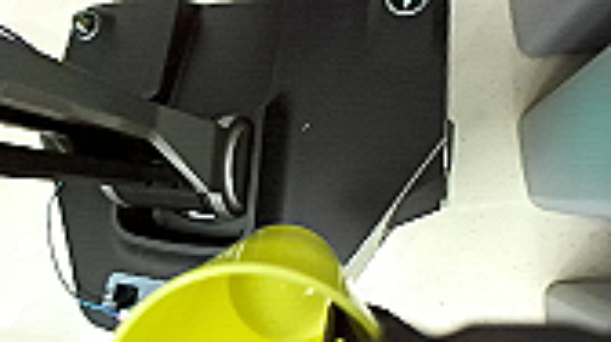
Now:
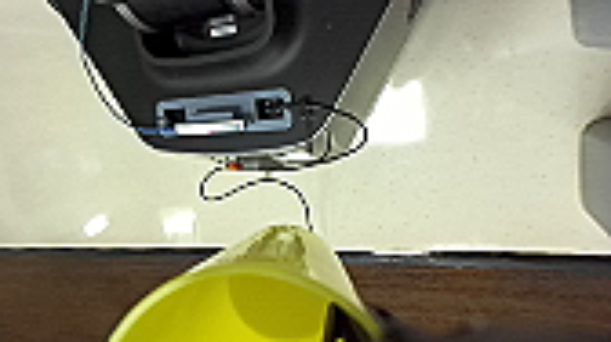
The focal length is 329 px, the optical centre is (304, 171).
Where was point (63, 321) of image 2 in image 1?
out of view
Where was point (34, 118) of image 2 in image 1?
out of view
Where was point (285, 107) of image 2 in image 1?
hidden
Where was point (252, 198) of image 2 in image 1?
out of view
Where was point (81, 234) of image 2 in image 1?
out of view
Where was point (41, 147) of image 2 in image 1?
out of view
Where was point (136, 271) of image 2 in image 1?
out of view
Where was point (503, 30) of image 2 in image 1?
[467, 243]
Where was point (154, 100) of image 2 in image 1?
[109, 270]
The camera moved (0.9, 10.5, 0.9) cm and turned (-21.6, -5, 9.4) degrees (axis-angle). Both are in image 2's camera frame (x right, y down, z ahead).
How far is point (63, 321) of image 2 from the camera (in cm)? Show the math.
In image 1: out of view, so can't triangulate
Depth by eye ~ 133.7 cm
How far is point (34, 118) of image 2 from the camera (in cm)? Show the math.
In image 1: out of view, so can't triangulate
Depth by eye ~ 107.5 cm
